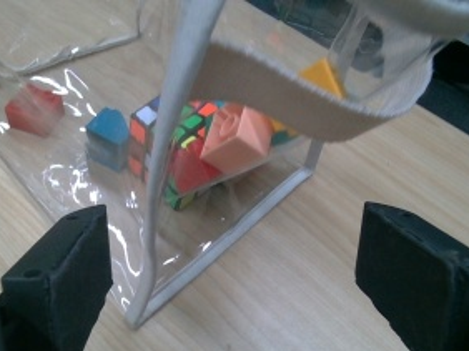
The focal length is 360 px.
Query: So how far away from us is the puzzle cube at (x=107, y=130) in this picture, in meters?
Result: Approximately 0.261 meters
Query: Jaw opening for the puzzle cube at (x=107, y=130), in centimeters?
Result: Approximately 3.0 centimeters
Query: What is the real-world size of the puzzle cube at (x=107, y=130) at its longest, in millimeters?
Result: Approximately 43 millimeters
